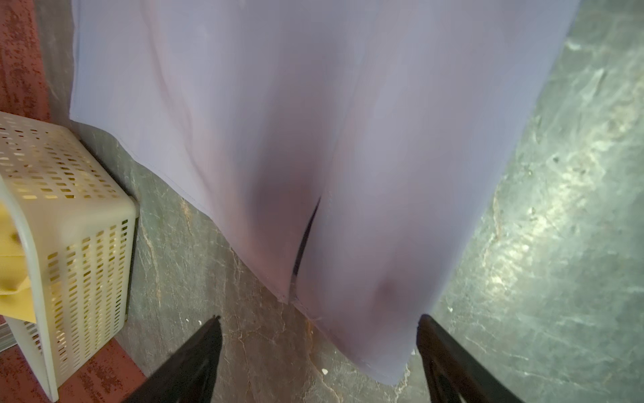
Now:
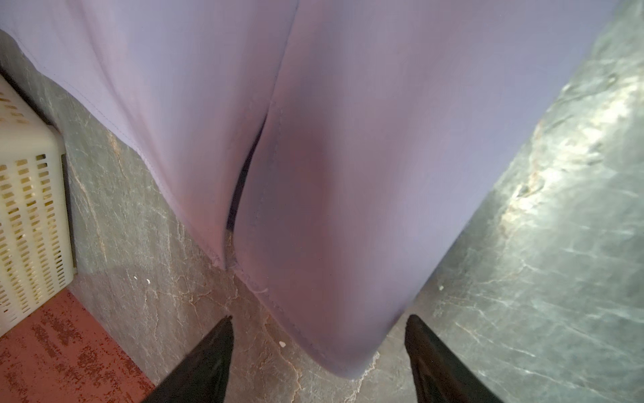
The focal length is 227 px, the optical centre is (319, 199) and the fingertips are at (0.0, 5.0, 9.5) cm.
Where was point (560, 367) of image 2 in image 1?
[548, 367]
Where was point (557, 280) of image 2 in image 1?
[530, 298]
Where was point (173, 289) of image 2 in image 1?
[224, 328]
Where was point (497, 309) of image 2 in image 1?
[494, 323]
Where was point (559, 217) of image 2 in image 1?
[520, 254]
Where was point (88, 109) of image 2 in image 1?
[170, 186]
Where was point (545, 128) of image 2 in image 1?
[498, 199]
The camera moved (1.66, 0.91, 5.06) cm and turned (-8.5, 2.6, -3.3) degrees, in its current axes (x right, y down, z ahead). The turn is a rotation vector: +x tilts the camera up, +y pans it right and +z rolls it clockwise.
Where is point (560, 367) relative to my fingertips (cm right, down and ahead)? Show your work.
Same point in image 1: (548, 367)
Lens distortion: small
Without the rotation = (548, 367) rotated by (8.5, -2.6, 3.3) degrees = (501, 325)
Parallax in x = 501 - 560 = -59 px
Pixels from centre = 501 - 319 = 182 px
Depth = (focal length · move right - pixels from centre · move ahead) / parallax = (227 · 1.66 - 182 · 5.06) / (-59) = (376.82 - 920.92) / (-59) = -544.1 / (-59) = 9.2 cm
Right of the camera ≈ 9.8 cm
Down from the camera ≈ 6.4 cm
From the fingertips = (right, down, depth) - fingertips = (9.8, 6.4, 9.2) - (0.0, 5.0, 9.5) = (9.8, 1.4, -0.3) cm
Between the fingers? no
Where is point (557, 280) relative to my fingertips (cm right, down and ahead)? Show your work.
Same point in image 1: (530, 298)
Lens distortion: small
Without the rotation = (530, 298) rotated by (8.5, -2.6, 3.3) degrees = (497, 268)
Parallax in x = 497 - 557 = -60 px
Pixels from centre = 497 - 319 = 178 px
Depth = (focal length · move right - pixels from centre · move ahead) / parallax = (227 · 1.66 - 178 · 5.06) / (-60) = (376.82 - 900.68) / (-60) = -523.86 / (-60) = 8.7 cm
Right of the camera ≈ 9.2 cm
Down from the camera ≈ 2.9 cm
From the fingertips = (right, down, depth) - fingertips = (9.2, 2.9, 8.7) - (0.0, 5.0, 9.5) = (9.2, -2.1, -0.8) cm
Between the fingers? no
